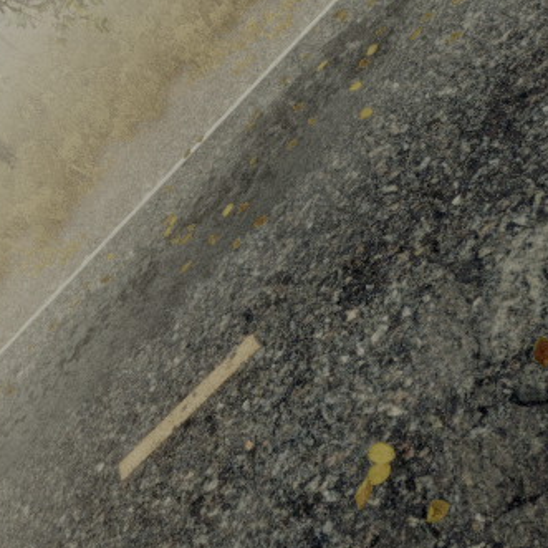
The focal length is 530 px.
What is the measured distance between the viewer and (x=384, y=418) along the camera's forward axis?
2932 mm

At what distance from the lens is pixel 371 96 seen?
187 inches

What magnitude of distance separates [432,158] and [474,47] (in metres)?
1.12

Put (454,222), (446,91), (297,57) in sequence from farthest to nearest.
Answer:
(297,57)
(446,91)
(454,222)

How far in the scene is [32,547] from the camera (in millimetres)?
4381

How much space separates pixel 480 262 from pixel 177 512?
257cm

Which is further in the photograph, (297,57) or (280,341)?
(297,57)

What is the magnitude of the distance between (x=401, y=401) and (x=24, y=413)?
4.48 m

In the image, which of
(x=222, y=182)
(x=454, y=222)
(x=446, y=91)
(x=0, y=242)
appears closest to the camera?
(x=454, y=222)

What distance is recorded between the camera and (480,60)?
13.3 feet

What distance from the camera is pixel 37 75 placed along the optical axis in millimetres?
14320

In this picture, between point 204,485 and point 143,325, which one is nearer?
point 204,485

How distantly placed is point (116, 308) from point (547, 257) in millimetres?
4310

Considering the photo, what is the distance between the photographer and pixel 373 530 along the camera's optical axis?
264cm

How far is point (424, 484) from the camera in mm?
2596

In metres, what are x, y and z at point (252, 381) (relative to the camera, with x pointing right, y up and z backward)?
(-0.14, -0.78, -3.77)

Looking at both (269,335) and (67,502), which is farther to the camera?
(67,502)

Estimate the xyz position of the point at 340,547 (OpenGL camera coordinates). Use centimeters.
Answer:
(36, -145, -271)

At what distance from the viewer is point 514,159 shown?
332cm

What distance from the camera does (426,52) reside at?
4.57 meters

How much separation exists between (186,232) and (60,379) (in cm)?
201

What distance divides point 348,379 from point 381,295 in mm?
602

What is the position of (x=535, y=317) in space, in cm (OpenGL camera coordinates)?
(139, -23, -268)
